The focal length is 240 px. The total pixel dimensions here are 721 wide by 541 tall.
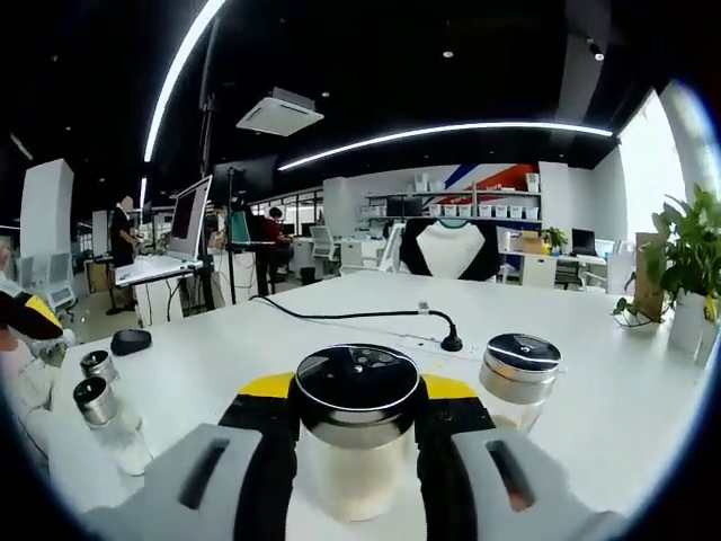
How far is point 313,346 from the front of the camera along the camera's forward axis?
1.260 feet

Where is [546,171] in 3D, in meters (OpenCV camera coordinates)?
(3.738, -1.932, 3.265)

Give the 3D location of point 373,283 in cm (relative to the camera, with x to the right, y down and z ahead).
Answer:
(5.9, 4.9, 86.2)

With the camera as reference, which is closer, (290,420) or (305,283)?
(290,420)

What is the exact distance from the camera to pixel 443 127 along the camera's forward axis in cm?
293.9

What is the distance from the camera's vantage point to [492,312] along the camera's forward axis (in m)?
0.51

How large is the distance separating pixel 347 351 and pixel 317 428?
43 millimetres

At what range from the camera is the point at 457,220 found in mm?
1038

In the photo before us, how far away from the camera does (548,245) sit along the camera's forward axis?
204.5 centimetres

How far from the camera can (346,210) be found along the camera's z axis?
19.195ft

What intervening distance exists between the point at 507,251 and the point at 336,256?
98.09 inches

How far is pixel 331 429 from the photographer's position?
79 mm

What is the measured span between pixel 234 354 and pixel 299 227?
19.650 feet

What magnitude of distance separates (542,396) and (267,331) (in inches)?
17.57

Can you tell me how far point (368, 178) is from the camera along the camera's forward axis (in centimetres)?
577.5

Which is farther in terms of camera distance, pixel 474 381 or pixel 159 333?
pixel 159 333

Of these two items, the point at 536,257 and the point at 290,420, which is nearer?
the point at 290,420
